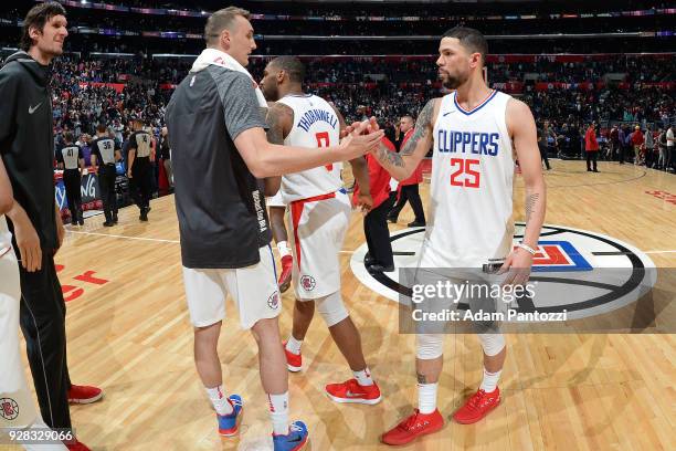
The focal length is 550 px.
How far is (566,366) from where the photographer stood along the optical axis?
3.40 m

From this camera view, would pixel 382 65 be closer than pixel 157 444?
No

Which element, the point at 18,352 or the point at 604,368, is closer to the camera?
the point at 18,352

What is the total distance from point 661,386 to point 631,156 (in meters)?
16.2

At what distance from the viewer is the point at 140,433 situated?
279 centimetres

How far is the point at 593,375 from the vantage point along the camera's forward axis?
129 inches

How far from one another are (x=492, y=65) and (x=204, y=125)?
38695 millimetres

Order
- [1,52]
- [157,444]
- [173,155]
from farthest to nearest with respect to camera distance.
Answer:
[1,52]
[157,444]
[173,155]

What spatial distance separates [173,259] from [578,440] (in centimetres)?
473

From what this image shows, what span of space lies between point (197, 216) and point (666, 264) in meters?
5.04

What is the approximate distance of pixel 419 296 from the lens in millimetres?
2613

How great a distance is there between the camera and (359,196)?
312cm

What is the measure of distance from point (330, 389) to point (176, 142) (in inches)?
65.9

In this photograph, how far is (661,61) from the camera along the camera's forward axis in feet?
110

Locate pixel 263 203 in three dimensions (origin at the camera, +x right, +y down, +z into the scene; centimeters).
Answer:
(-32, -9, 234)

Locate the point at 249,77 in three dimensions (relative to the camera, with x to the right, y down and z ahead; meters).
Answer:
(-0.34, -0.57, 2.10)

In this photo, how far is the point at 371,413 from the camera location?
2916 millimetres

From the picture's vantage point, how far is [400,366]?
3480 mm

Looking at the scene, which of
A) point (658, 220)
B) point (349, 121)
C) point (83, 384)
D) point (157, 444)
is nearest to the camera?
point (157, 444)

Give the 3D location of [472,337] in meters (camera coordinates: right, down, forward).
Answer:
(0.96, 0.80, 3.89)

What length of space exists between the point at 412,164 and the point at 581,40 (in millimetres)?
40527

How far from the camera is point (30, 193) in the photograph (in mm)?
2322

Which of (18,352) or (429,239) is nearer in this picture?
(18,352)
